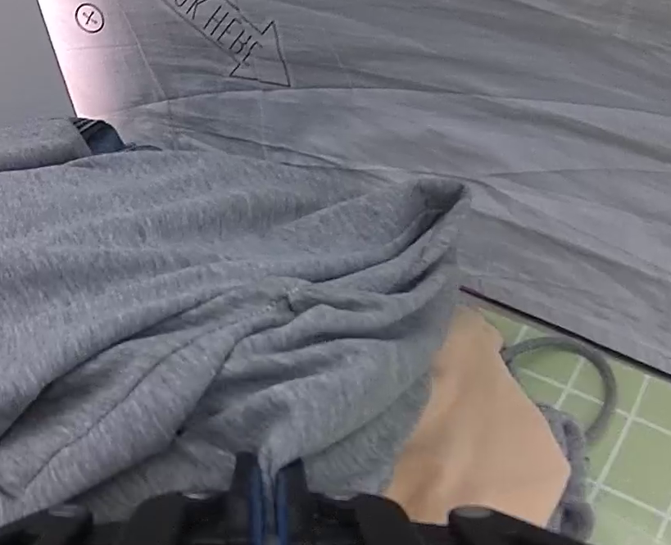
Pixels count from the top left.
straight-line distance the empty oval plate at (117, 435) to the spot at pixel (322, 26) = No empty oval plate in view
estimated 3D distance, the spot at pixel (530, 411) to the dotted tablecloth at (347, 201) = No dotted tablecloth in this image
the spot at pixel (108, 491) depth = 14.5 cm
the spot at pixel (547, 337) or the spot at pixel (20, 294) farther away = The spot at pixel (547, 337)
